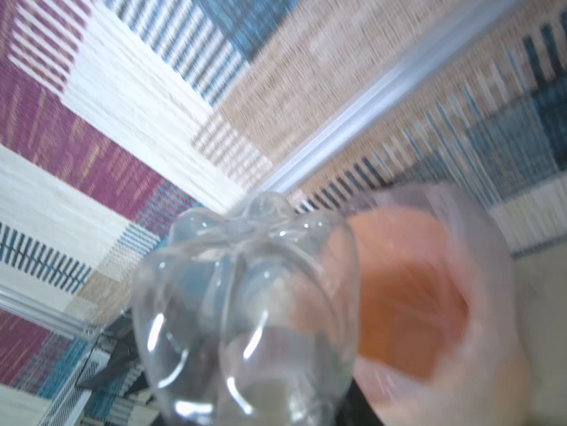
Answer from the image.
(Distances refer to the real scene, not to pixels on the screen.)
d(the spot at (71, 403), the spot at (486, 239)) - 0.898 metres
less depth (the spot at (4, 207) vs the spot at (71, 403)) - the spot at (4, 207)
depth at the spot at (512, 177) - 0.364 metres
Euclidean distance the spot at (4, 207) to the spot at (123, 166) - 0.282 metres
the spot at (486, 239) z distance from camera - 0.248 metres
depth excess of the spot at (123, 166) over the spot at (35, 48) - 0.098 metres
